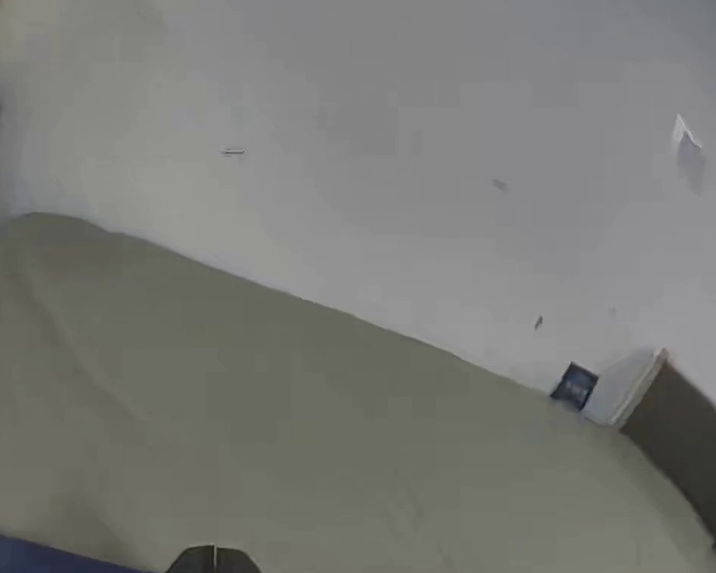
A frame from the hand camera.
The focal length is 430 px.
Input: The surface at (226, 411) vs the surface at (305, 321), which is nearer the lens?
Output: It looks like the surface at (226, 411) is nearer.
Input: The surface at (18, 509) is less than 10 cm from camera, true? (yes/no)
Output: No.
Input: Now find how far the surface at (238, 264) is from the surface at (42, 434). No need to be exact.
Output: Roughly 76 cm.
